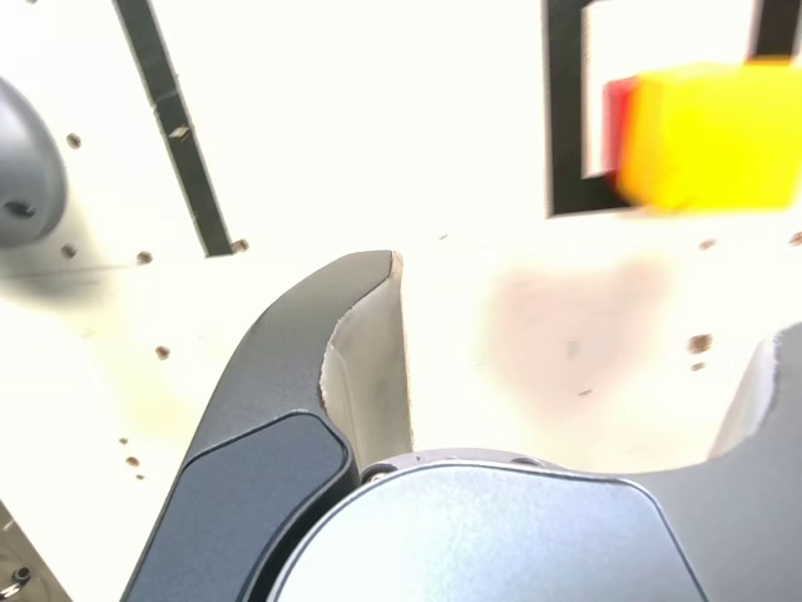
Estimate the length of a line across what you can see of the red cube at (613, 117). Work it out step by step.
Physical size ≈ 3.7 cm
Edges: (605, 167), (621, 79)
Size in pixels = √((621 − 605)² + (167 − 79)²) = 89 px
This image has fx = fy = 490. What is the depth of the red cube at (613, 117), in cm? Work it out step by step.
Distance = focal length × physical size ÷ size in pixels = 490 × 3.7 ÷ 89 = 20.4 cm
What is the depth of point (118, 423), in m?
0.358
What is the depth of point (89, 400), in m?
0.351
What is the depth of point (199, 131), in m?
0.247
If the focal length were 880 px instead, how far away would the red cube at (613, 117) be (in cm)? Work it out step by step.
Distance = focal length × physical size ÷ size in pixels = 880 × 3.7 ÷ 89 = 36.6 cm
